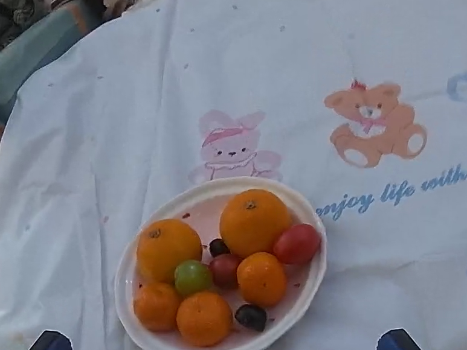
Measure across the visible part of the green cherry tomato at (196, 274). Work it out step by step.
Real size ≈ 3.2 cm
Endpoints: (174, 282), (210, 271)
Size in pixels = √((210 − 174)² + (282 − 271)²) = 38 px
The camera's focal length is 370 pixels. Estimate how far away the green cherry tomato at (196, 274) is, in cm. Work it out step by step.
Distance = focal length × real size / size in pixels = 370 × 3.2 / 38 = 31.2 cm
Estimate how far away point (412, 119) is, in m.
0.35
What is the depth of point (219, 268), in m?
0.32
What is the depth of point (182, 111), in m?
0.50
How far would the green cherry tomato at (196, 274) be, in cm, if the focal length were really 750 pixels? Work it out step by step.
Distance = focal length × real size / size in pixels = 750 × 3.2 / 38 = 63.2 cm
